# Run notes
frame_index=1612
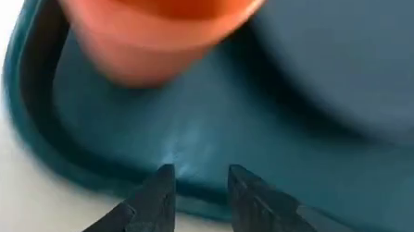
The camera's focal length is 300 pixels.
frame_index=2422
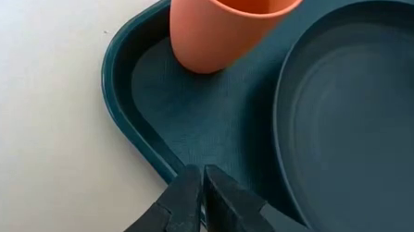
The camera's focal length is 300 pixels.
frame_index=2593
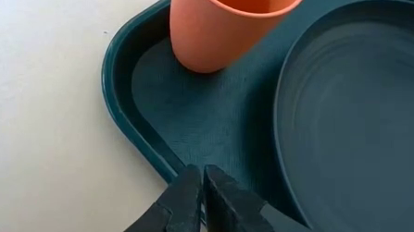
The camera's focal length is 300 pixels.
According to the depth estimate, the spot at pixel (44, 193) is eight inches from the camera.
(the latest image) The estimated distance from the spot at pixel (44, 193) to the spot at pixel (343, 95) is eleven inches.
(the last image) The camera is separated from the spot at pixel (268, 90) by eleven inches.
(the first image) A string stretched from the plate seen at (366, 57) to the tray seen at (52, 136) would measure ten inches.
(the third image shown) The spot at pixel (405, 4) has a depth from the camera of twelve inches.
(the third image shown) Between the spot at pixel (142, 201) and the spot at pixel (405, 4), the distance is twelve inches.
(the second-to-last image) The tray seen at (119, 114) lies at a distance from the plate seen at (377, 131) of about ten inches.
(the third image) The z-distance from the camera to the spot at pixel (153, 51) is ten inches.
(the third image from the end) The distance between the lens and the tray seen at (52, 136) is seven inches.
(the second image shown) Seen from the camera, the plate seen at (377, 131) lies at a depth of twelve inches.
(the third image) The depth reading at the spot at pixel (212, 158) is ten inches.
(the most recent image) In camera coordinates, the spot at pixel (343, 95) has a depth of twelve inches.
